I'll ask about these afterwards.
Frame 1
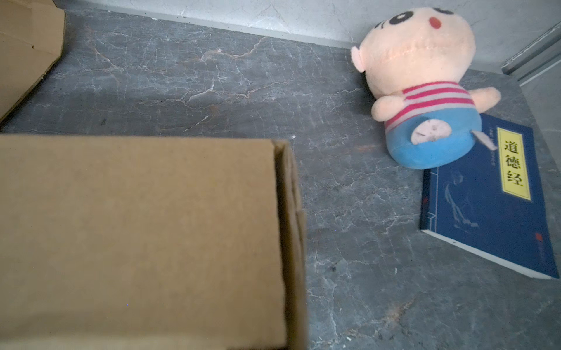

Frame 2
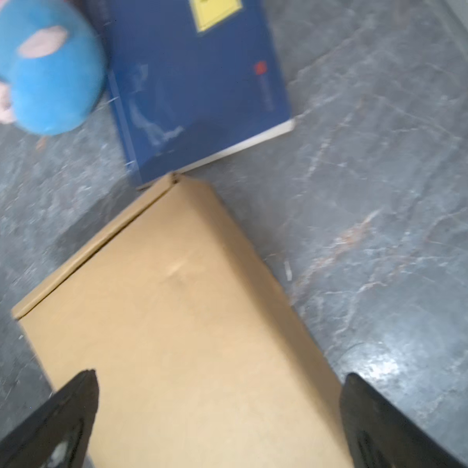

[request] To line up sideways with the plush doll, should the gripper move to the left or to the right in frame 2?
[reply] Left
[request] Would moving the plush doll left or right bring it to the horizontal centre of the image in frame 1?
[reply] Left
